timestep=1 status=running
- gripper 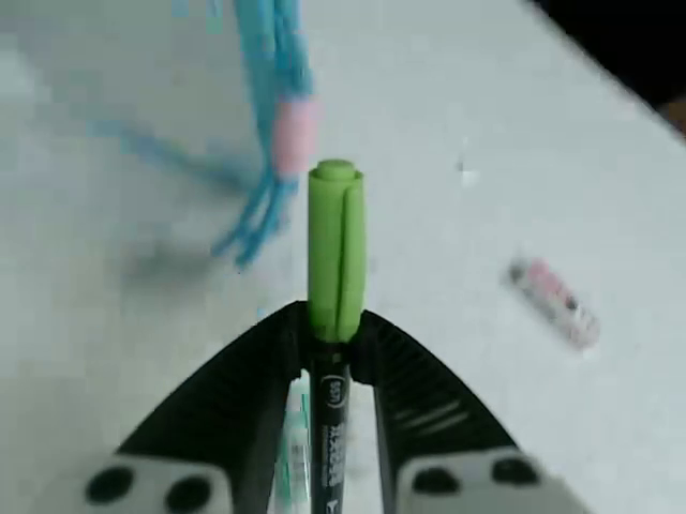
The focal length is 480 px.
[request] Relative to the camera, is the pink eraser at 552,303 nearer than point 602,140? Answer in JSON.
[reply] {"estimate": true}
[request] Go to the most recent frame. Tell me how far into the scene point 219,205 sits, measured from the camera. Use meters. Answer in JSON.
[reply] {"estimate_m": 0.279}
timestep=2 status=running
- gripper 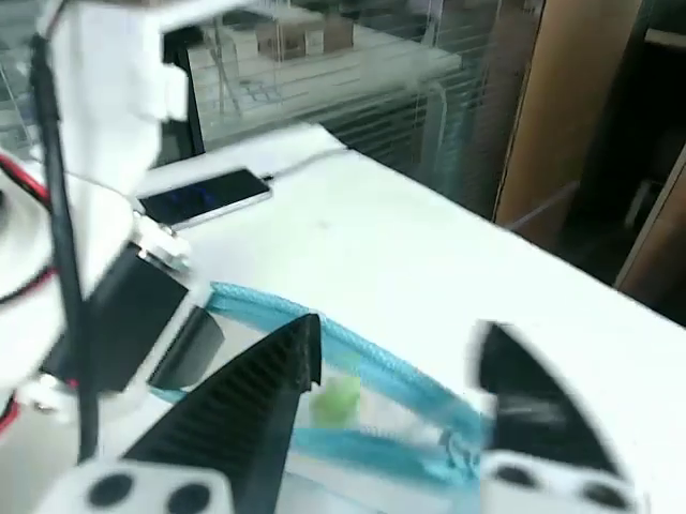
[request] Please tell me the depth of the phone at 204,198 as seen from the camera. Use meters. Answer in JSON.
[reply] {"estimate_m": 0.553}
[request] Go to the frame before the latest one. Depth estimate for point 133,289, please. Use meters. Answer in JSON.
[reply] {"estimate_m": 0.253}
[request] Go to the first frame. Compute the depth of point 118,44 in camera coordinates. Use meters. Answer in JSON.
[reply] {"estimate_m": 0.297}
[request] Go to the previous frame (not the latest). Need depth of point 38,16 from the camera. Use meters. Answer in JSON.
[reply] {"estimate_m": 0.286}
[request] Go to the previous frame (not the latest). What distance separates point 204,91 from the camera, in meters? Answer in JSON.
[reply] {"estimate_m": 0.298}
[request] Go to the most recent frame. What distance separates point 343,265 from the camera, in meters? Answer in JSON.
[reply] {"estimate_m": 0.468}
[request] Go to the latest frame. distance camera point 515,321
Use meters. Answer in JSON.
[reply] {"estimate_m": 0.425}
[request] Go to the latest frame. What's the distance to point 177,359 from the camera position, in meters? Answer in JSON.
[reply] {"estimate_m": 0.190}
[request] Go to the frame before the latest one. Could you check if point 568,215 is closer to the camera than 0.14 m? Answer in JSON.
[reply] {"estimate": false}
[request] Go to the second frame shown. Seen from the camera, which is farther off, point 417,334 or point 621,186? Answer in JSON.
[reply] {"estimate": "point 621,186"}
